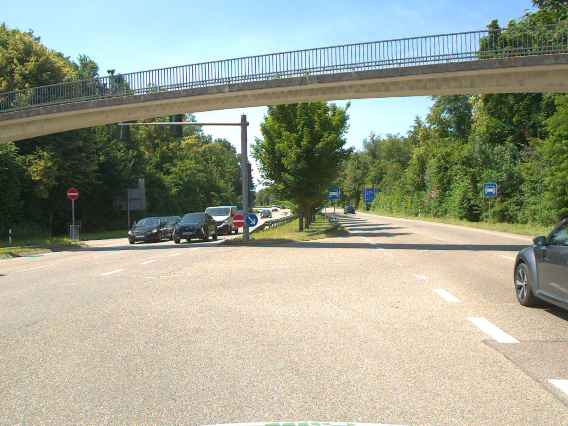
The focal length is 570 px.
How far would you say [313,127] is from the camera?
33.1 meters

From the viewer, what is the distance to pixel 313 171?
33666 millimetres

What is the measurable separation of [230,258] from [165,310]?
9.40 meters

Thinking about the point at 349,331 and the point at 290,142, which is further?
the point at 290,142

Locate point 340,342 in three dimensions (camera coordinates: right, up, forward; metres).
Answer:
(0.67, -1.46, 6.79)

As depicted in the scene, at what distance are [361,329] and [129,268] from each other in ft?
33.6

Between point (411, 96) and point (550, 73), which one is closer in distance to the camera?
point (550, 73)

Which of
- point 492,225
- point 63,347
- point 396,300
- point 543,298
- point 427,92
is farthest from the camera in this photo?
point 492,225

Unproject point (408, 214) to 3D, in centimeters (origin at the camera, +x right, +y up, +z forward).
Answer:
(1570, -19, 7263)

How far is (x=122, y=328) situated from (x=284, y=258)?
10465mm

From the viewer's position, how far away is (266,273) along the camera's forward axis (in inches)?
554

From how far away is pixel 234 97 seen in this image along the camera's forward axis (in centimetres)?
2399

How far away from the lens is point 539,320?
8.08 meters

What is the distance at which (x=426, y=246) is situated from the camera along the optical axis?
22.9 m

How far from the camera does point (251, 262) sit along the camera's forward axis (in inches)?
672

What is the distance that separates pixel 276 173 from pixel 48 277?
66.3 ft

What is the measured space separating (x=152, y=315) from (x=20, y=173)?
37.6 meters

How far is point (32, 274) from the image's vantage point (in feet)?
52.7

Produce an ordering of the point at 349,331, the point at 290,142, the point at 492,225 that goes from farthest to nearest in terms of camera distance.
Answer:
the point at 492,225, the point at 290,142, the point at 349,331

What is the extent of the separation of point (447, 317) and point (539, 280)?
1655 millimetres

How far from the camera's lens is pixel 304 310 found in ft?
29.0

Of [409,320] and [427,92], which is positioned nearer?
[409,320]

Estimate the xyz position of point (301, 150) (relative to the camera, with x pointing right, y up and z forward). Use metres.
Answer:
(1.04, 3.44, 33.03)
